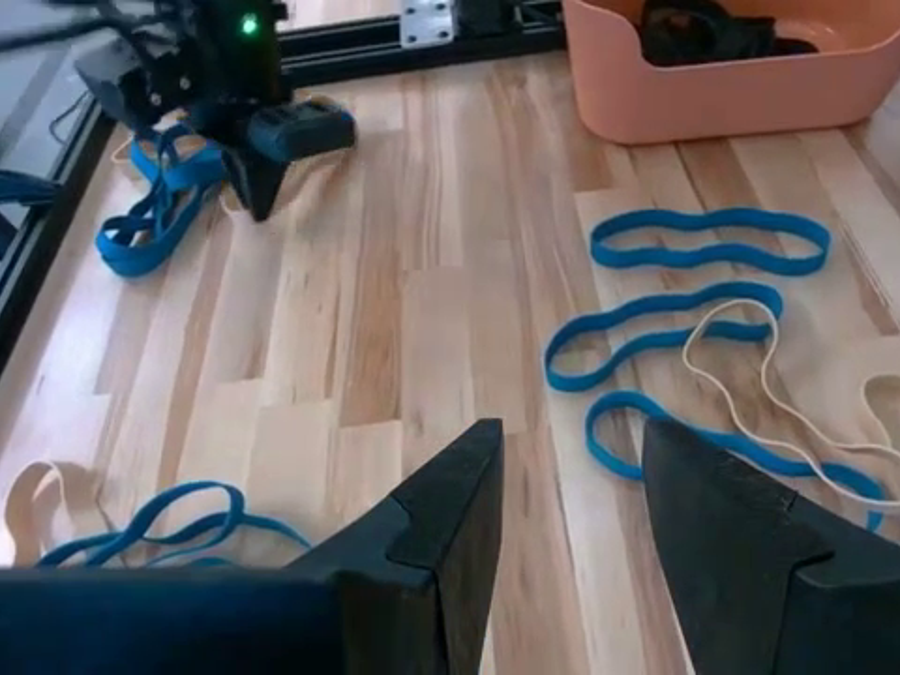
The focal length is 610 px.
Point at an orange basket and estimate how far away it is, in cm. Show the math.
Position in the image: (647, 104)
Opposite edges: (572, 72), (899, 72)
Size in the image = 899 - 572 = 327 px
True size ≈ 23.1 cm
Distance from the camera = focal length · true size / size in the image = 610 · 23.1 / 327 = 43.1 cm
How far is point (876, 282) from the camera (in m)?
0.390
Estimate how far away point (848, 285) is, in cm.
39.1
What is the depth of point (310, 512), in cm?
33.3
